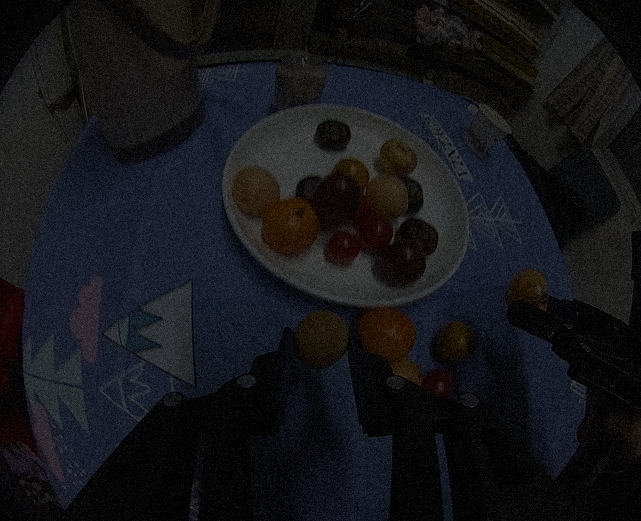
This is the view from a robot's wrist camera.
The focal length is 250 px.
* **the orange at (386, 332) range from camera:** 16 centimeters
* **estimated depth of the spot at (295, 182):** 25 centimeters
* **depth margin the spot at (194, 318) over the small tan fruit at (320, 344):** 8 centimeters
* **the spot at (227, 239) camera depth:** 22 centimeters
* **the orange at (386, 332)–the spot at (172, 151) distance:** 32 centimeters
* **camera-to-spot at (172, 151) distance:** 25 centimeters
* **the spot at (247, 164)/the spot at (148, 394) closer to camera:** the spot at (148, 394)
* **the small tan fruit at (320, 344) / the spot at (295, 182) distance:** 19 centimeters
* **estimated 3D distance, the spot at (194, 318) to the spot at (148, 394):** 9 centimeters
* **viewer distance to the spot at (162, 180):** 23 centimeters
